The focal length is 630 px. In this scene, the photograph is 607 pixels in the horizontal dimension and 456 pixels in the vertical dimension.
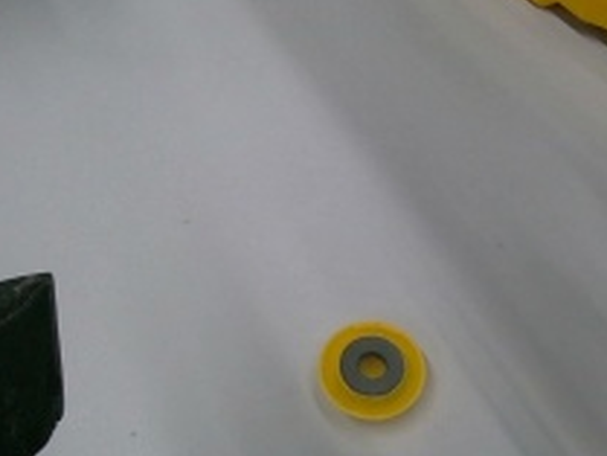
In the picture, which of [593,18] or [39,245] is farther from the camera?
[593,18]

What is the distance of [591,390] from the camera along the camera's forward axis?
0.174 meters

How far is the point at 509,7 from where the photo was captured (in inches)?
10.96

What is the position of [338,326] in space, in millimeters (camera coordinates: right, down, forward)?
(10, 30, 189)

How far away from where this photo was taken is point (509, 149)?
8.98 inches

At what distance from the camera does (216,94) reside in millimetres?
254

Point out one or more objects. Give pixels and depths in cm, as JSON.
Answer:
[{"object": "washer", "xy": [373, 370], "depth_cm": 17.9}]

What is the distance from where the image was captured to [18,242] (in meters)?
0.214

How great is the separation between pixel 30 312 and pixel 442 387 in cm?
12.6

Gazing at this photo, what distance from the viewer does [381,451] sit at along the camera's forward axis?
167mm

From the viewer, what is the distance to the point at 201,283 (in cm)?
20.1

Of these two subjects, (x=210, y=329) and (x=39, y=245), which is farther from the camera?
(x=39, y=245)

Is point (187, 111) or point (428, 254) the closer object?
point (428, 254)

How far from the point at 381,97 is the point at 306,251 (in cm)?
7.8

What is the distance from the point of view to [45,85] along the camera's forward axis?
262mm

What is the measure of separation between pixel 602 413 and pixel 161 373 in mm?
124

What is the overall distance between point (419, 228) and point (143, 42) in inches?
5.92

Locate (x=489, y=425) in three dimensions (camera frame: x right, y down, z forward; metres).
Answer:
(0.050, 0.054, 0.169)
